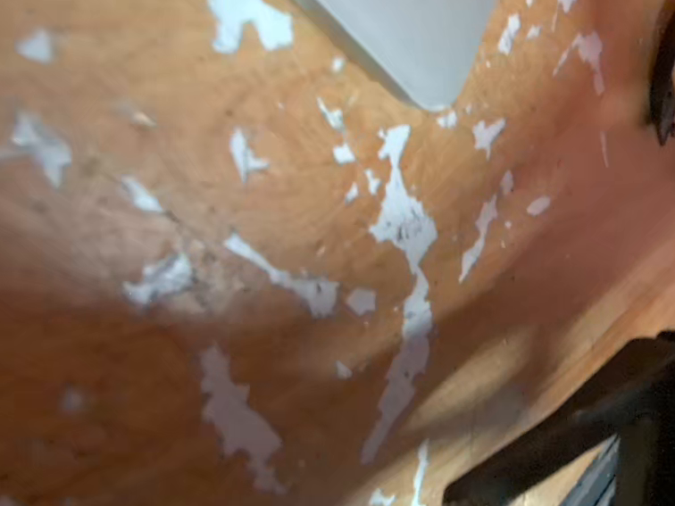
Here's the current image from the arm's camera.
Operator: At what distance from the camera does the spot at pixel (327, 278) appear?
Robot: ~113mm
Operator: How long would a straight line from the spot at pixel (641, 452) to the spot at pixel (327, 278) be?
Robot: ~97mm
Operator: Taking depth into account, what's the distance between the spot at pixel (484, 233) and the spot at pixel (528, 460)?
Robot: ~52mm
Operator: How far into the scene is the spot at pixel (250, 348), counting from the camera?
Robot: ~105mm
Operator: Tell me the distance from the camera to the spot at pixel (289, 227).
Robot: ~103mm
Operator: Tell me which of the spot at pixel (312, 161) and the spot at pixel (484, 233) sits nearer to the lens.
Robot: The spot at pixel (312, 161)
Operator: how far apart the spot at pixel (312, 161) and the spot at pixel (250, 348)
Robot: ~31mm
Operator: Quick one: depth of the spot at pixel (641, 452)?
Robot: ~148mm
